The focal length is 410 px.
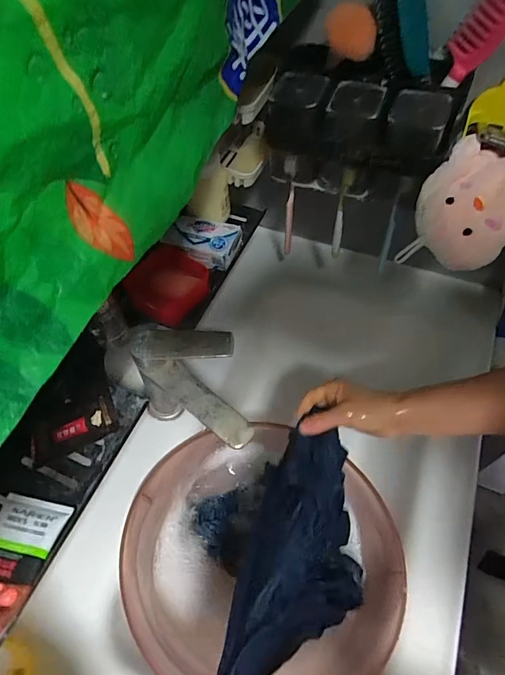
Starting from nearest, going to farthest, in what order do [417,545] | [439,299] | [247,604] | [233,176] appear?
[247,604]
[417,545]
[233,176]
[439,299]

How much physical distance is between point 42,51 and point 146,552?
0.547m

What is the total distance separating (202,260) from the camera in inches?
21.86

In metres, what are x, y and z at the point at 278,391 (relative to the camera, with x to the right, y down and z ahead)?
(0.049, 0.100, 0.767)

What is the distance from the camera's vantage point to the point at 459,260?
18.54 inches

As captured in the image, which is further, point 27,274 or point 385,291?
point 385,291

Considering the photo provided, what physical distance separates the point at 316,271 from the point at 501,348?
0.335 meters

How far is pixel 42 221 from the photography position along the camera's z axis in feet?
0.636

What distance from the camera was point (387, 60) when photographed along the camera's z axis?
497mm

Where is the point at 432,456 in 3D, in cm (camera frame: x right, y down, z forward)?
(24.0, 15.8, 55.1)

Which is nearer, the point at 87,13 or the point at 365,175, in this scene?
the point at 87,13

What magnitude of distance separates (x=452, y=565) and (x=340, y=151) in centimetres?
50.7

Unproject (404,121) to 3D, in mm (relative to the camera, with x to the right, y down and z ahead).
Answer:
(170, -242, 464)

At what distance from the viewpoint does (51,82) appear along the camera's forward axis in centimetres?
17.2

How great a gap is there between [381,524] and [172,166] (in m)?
0.526

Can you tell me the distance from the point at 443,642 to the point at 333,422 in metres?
0.250

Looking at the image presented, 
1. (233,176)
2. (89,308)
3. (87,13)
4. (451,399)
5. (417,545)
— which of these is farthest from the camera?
(233,176)

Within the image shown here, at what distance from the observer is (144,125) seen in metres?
0.232

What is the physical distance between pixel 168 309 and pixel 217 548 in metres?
0.330

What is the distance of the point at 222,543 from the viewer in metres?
0.562

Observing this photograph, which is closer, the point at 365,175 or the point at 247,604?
the point at 247,604

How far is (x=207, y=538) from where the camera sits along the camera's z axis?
0.569 metres

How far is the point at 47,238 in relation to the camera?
0.198 meters
